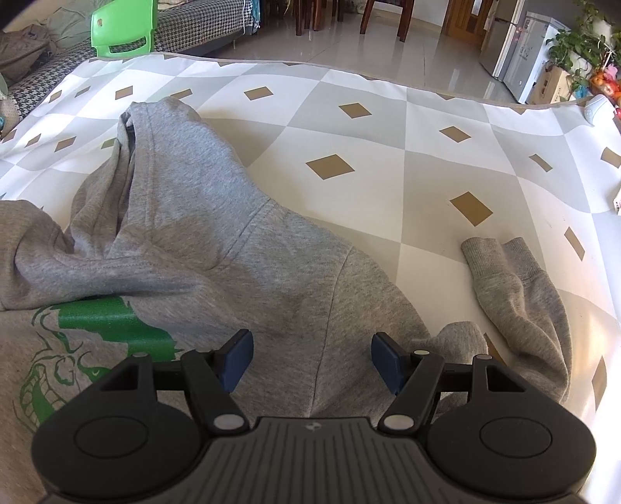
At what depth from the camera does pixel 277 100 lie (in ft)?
1.373

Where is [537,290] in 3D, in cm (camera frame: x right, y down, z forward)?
(20.6, 2.0, 20.4)

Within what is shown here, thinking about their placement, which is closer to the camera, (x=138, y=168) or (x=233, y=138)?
(x=138, y=168)

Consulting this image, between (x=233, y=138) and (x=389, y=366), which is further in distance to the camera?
(x=233, y=138)

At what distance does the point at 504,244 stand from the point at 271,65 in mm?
578

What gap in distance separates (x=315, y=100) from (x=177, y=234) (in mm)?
352

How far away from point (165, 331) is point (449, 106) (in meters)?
0.595

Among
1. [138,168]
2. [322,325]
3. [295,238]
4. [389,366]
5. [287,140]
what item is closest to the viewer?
[389,366]

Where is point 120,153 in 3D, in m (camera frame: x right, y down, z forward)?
(-0.221, -0.134, 0.261)

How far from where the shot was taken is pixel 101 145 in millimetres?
337

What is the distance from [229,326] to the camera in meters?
0.156

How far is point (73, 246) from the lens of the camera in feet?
0.575

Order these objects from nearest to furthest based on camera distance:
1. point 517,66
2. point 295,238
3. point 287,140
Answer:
point 295,238
point 287,140
point 517,66

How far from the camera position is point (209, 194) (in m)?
0.238

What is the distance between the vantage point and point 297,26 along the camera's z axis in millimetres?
1537

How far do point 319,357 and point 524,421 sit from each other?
3.98 inches

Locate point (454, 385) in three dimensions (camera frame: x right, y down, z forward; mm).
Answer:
(48, 39, 82)

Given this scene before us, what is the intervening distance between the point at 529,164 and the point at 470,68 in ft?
7.303

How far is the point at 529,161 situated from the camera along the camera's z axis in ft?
1.184

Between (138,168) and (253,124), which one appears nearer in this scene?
(138,168)

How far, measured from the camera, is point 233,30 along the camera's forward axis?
1192 mm

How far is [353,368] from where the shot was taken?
0.437 ft

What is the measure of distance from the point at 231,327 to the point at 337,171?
21.6cm
